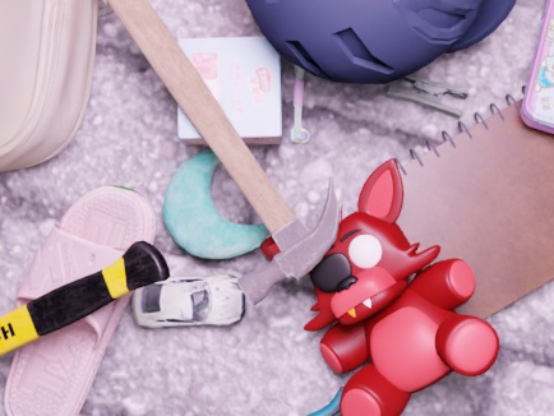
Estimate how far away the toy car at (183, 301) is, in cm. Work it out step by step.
Opposite edges: (131, 306), (249, 302)
Real size ≈ 10.9 cm
Size in pixels = √((249 − 131)² + (306 − 302)²) = 118 px
Focal length ≈ 1170 px
Depth = focal length × real size ÷ size in pixels = 1170 × 10.9 ÷ 118 = 108.1 cm
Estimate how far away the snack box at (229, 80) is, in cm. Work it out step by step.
Opposite edges: (251, 37), (251, 145)
Real size ≈ 10.1 cm
Size in pixels = 145 − 37 = 108 px
Depth = focal length × real size ÷ size in pixels = 1170 × 10.1 ÷ 108 = 109.4 cm
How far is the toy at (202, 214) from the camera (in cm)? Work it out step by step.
Opposite edges: (181, 164), (242, 255)
Real size ≈ 10.2 cm
Size in pixels = √((242 − 181)² + (255 − 164)²) = 110 px
Depth = focal length × real size ÷ size in pixels = 1170 × 10.2 ÷ 110 = 108.5 cm
